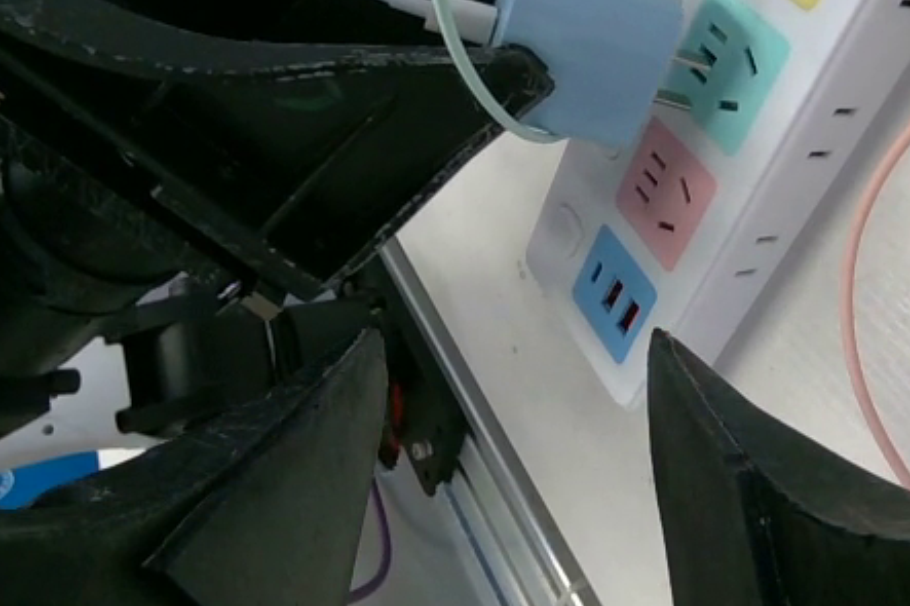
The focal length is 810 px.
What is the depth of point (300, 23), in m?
0.21
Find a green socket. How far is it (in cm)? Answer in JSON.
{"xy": [732, 70], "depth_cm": 20.6}
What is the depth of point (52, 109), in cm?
18.4
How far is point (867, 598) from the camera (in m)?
0.05
